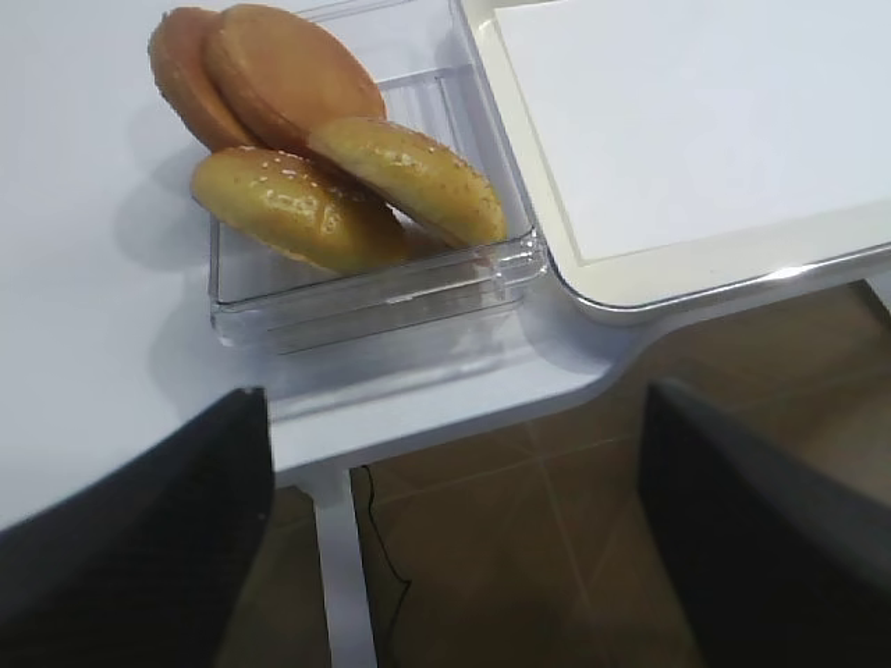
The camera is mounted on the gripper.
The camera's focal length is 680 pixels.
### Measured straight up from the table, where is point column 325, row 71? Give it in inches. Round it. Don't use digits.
two inches

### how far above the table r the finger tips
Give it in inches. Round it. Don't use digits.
six inches

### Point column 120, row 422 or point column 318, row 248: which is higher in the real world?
point column 318, row 248

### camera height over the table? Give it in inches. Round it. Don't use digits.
eleven inches

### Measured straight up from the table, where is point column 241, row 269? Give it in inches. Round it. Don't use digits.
two inches

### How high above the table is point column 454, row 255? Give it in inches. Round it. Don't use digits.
two inches

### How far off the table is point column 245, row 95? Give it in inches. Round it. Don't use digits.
three inches

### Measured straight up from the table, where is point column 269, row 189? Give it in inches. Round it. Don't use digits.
three inches

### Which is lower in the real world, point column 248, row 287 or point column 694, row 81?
point column 694, row 81

